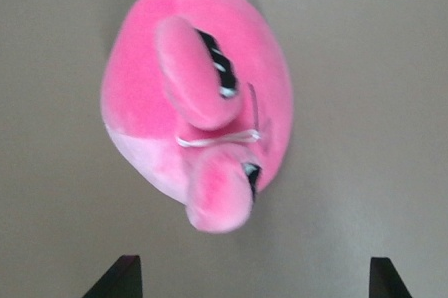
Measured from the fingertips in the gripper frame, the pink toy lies 0.03 m left, 0.08 m up and 0.04 m forward.
